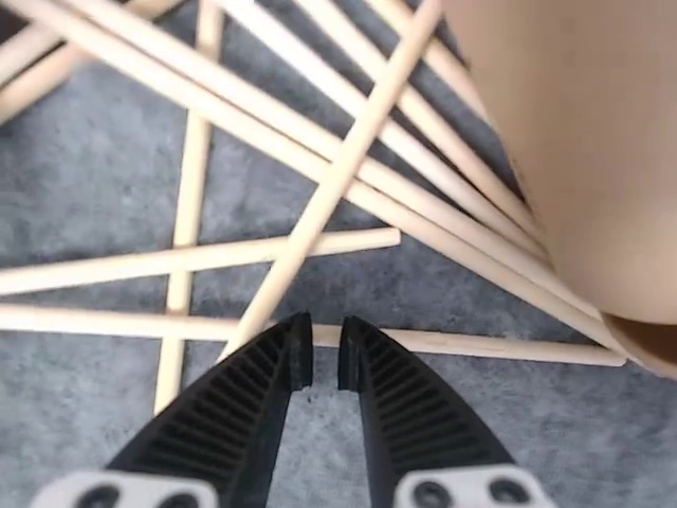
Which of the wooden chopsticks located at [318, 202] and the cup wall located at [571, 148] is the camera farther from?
wooden chopsticks
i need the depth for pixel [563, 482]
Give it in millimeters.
147
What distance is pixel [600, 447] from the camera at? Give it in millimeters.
146
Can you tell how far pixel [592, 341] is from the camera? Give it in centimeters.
13.9
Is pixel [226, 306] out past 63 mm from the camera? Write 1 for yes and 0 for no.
1
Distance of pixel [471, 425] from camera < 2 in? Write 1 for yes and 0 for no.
0
